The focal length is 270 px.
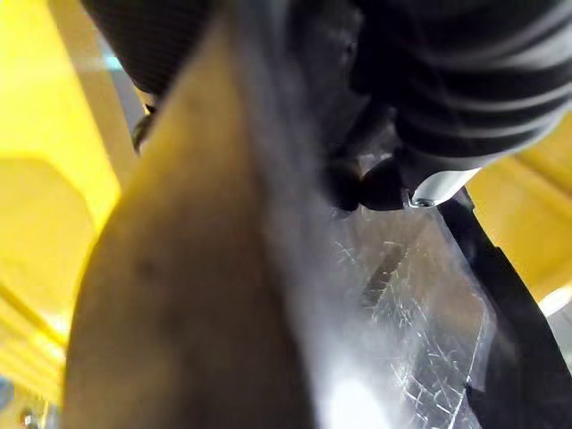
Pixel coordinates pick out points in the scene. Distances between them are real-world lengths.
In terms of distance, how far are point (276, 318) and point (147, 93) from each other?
0.066 meters

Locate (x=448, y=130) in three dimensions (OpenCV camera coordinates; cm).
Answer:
(4.1, -2.5, 7.2)

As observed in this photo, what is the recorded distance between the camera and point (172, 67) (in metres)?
0.062

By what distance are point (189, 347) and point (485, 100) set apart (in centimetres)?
9.7

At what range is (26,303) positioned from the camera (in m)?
0.168

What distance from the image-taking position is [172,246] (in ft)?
0.266

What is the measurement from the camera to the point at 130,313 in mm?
83

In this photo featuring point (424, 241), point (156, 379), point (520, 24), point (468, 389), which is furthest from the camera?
point (424, 241)

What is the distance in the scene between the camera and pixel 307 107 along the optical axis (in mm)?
74

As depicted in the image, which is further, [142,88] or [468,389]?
[468,389]

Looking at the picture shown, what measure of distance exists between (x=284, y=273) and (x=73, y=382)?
7.0 cm

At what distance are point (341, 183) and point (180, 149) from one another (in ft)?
0.202

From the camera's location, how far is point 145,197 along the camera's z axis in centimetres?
7.3

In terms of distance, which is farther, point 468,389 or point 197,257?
point 468,389

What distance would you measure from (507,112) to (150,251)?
100 mm

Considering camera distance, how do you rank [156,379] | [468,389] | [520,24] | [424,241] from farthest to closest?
[424,241] > [468,389] > [156,379] > [520,24]

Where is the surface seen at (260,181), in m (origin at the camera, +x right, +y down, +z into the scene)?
(-0.008, -0.011, 0.069)

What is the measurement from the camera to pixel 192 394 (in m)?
0.062

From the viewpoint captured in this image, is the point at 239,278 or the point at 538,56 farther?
the point at 239,278

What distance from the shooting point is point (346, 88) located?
6.6cm

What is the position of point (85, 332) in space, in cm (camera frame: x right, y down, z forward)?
(-6.2, 3.3, 8.2)

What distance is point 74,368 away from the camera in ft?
0.262
